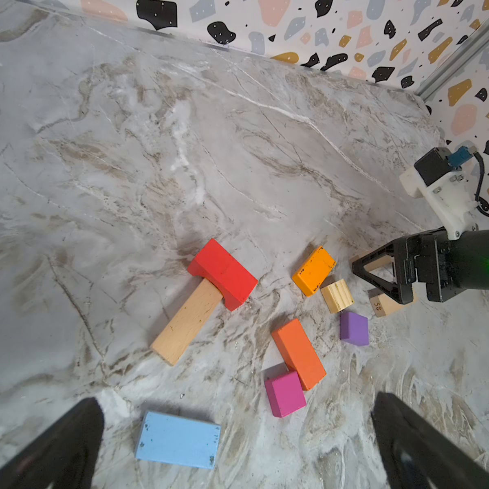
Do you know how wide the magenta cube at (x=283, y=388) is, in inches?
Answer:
1.3
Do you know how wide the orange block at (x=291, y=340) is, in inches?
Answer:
1.3
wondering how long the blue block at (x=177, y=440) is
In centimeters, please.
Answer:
6.0
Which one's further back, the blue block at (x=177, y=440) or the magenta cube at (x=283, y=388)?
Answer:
magenta cube
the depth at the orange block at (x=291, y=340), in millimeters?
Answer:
280
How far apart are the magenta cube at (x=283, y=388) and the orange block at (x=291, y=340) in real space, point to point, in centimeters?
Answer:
4.3
